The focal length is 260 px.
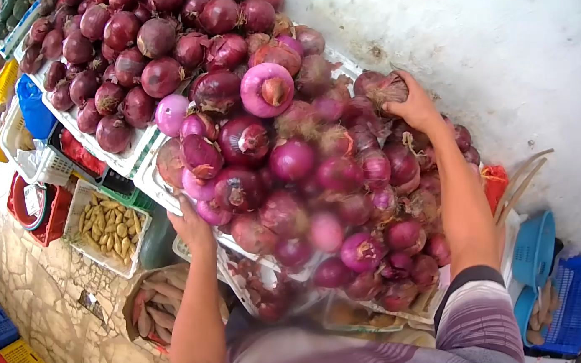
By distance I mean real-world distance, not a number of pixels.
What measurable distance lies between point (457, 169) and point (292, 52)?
391 mm

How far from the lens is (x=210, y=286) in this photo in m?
0.433

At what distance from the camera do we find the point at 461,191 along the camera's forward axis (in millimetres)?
360

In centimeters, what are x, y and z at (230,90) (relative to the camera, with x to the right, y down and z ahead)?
(-10.6, -15.3, 41.2)

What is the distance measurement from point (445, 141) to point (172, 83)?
1.712 feet

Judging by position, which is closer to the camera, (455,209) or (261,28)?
(455,209)

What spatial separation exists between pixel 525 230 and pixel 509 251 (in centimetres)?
12.3

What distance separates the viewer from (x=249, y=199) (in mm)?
442

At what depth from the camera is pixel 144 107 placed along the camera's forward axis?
1.460ft

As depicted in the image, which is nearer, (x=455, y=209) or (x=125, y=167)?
(x=455, y=209)

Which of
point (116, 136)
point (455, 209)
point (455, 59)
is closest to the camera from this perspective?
point (455, 209)

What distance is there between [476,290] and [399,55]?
597mm

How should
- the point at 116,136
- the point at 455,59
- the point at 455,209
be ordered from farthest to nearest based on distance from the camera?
the point at 455,59 > the point at 116,136 > the point at 455,209

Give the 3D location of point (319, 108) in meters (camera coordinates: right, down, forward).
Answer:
(0.063, -0.162, 0.553)

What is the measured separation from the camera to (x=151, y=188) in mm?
484

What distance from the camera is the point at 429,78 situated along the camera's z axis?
60.2 centimetres

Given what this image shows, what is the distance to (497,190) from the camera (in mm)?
697

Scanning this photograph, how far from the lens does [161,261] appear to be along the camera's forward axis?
1134 mm

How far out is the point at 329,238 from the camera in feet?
1.631

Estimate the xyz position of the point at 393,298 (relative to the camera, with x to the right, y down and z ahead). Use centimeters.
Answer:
(24.6, 29.6, 55.0)

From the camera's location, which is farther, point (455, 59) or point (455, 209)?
point (455, 59)

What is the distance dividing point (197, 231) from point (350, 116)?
43.2 cm

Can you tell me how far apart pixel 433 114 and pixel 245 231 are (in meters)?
0.431
